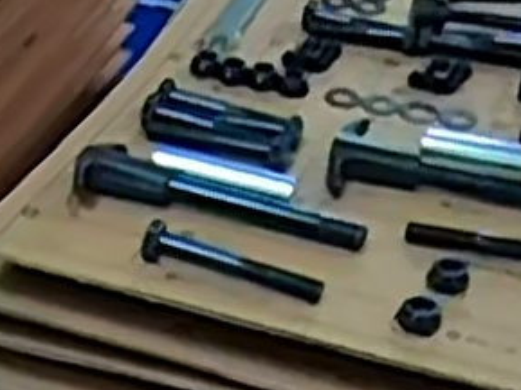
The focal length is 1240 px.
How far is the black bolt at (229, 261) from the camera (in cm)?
50.1
